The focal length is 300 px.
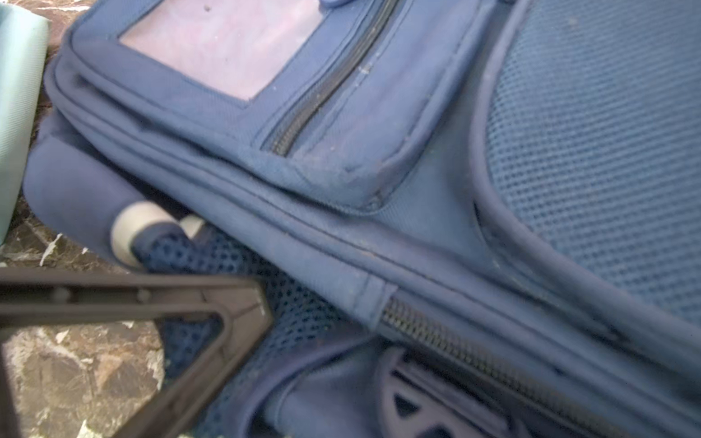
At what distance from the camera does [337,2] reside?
130 millimetres

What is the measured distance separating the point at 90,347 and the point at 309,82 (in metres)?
0.165

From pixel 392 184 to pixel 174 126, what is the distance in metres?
0.079

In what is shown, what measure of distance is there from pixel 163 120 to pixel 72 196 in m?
0.036

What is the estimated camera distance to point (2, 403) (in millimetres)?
60

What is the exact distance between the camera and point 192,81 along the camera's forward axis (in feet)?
0.378

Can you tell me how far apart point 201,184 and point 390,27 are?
0.092 metres

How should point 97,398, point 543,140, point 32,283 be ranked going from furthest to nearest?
point 97,398 → point 543,140 → point 32,283

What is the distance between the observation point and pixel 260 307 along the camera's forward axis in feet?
0.287

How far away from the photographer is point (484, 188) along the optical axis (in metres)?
0.076

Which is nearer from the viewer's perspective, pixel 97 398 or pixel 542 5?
pixel 542 5

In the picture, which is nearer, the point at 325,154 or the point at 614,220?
the point at 614,220

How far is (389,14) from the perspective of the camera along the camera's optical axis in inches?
4.94

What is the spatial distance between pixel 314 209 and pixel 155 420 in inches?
2.45

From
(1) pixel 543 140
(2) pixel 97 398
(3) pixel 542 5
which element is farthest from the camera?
(2) pixel 97 398

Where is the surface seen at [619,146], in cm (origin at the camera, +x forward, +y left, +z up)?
(8.5, -7.2, 1.8)

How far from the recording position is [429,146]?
0.094m

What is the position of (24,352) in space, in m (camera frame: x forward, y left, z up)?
(0.152, 0.171, -0.065)

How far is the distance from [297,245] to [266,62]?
75 millimetres

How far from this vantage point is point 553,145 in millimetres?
87

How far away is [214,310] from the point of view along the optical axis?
0.261 feet

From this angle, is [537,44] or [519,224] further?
[537,44]

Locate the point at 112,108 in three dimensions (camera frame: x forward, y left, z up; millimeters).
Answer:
(113, 93, 41)
